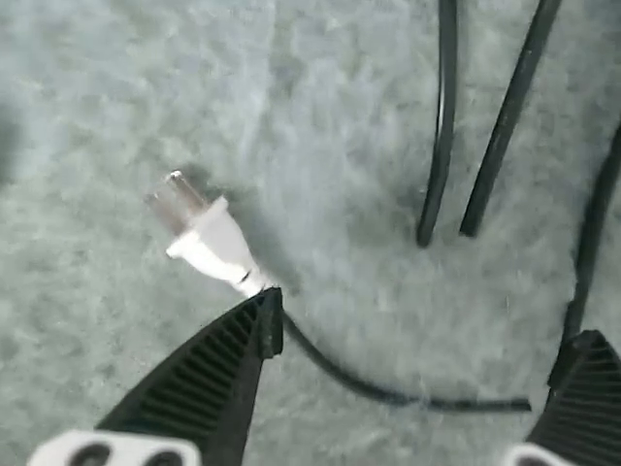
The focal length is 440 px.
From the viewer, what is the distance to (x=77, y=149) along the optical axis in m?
0.145

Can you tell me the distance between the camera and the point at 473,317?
6.80 inches

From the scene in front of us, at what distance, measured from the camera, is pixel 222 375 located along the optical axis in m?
0.095

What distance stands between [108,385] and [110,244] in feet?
0.213

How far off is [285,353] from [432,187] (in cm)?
8.8

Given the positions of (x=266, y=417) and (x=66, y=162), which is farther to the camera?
(x=266, y=417)

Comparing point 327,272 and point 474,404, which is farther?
point 474,404

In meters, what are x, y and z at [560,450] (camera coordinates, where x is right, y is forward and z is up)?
(0.041, 0.075, -0.037)

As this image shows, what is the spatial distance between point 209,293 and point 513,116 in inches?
4.86

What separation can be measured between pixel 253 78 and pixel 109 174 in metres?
0.059

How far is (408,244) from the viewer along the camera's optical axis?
0.525 ft

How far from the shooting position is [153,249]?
0.521ft

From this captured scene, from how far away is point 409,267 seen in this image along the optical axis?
164 millimetres

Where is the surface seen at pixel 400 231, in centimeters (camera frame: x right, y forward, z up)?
(2.9, 15.8, 0.1)

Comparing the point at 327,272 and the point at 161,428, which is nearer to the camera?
the point at 161,428

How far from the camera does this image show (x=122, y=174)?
148 mm

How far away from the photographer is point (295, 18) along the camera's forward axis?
13.1cm
